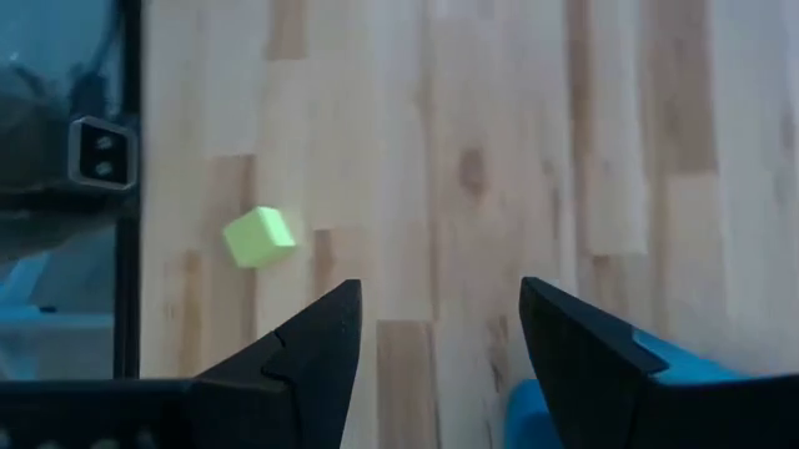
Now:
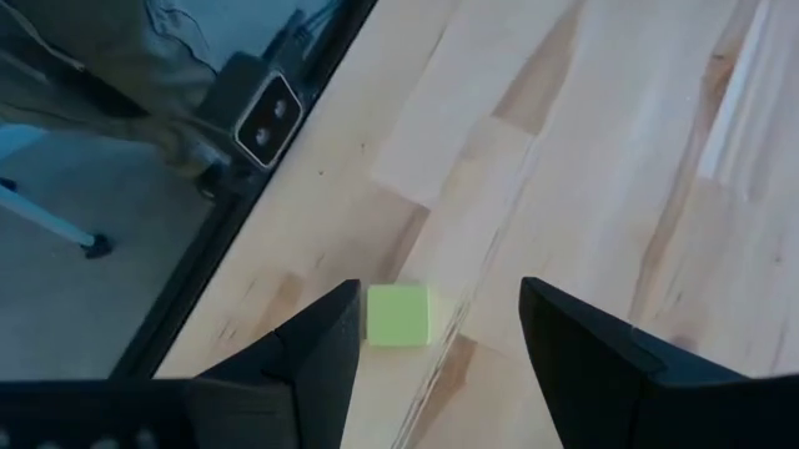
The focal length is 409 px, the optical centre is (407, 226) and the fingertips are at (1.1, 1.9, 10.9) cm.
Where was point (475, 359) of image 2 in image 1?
[334, 241]
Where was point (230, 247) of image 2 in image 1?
[140, 252]
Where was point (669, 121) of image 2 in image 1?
out of view
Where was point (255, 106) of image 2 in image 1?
[79, 151]
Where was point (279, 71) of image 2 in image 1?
[81, 118]
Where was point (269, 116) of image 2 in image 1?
[99, 152]
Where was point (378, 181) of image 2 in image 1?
[212, 155]
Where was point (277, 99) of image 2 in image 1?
[97, 137]
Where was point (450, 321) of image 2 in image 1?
[304, 224]
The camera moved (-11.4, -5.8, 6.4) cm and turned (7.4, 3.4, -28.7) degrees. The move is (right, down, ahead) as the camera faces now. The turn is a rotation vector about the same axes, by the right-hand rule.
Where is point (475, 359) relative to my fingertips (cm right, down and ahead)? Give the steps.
Match in image 1: (334, 241)
Lens distortion: small
Corrected for the turn = (334, 241) rotated by (-7.4, -3.4, 28.7) degrees = (298, 249)
Parallax in x = 298 - 475 = -177 px
Pixels from centre = 298 - 407 = -109 px
Depth = (focal length * move right - pixels from centre * move ahead) / parallax = (409 * (-11.4) - (-109) * 6.4) / (-177) = (-4662.6 - (-697.6)) / (-177) = -3965 / (-177) = 22.4 cm
Right of the camera = (x - centre x) * depth / focal length = (475 - 407) * 22.4 / 409 = 3.7 cm
Down from the camera = (y - centre y) * depth / focal length = (359 - 226) * 22.4 / 409 = 7.3 cm
Offset = (right, down, depth) - fingertips = (3.7, 7.3, 22.4) - (1.1, 1.9, 10.9) = (2.6, 5.4, 11.5) cm
Between the fingers? no
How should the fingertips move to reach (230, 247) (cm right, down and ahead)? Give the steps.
Match in image 1: (140, 252)
Lens distortion: small
Corrected for the turn = (140, 252) rotated by (-7.4, -3.4, 28.7) degrees = (114, 162)
Parallax in x = 114 - 230 = -116 px
Pixels from centre = 114 - 407 = -293 px
Depth = (focal length * move right - pixels from centre * move ahead) / parallax = (409 * (-11.4) - (-293) * 6.4) / (-116) = (-4662.6 - (-1875.2)) / (-116) = -2787.4 / (-116) = 24.0 cm
Right of the camera = (x - centre x) * depth / focal length = (230 - 407) * 24.0 / 409 = -10.4 cm
Down from the camera = (y - centre y) * depth / focal length = (247 - 226) * 24.0 / 409 = 1.2 cm
Offset = (right, down, depth) - fingertips = (-10.4, 1.2, 24.0) - (1.1, 1.9, 10.9) = (-11.5, -0.7, 13.1) cm
Between the fingers? no
